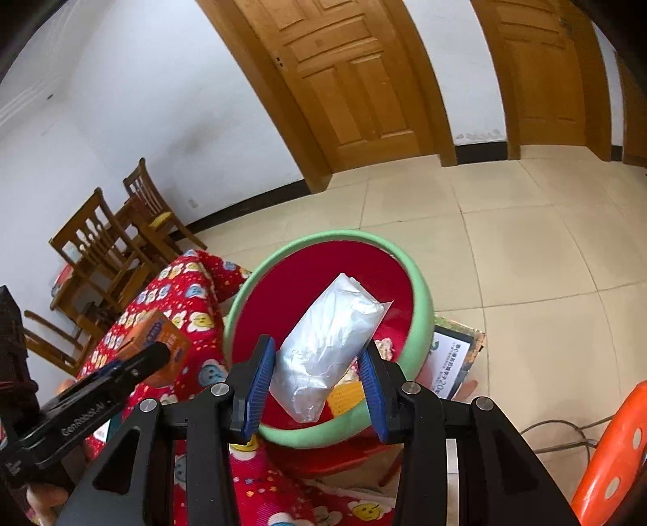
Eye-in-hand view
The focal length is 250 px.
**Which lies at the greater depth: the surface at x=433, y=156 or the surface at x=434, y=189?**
The surface at x=433, y=156 is deeper.

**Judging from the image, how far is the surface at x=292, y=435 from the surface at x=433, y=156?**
1.689 m

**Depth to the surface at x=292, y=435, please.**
The surface at x=292, y=435 sits about 0.165 m away.

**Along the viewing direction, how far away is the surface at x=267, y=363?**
Looks like 0.097 m.

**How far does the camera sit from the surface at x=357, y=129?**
I'd estimate 1.430 m.

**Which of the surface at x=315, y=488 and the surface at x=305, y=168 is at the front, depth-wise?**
It's the surface at x=315, y=488.

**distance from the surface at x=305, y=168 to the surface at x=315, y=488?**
Around 1.635 m.

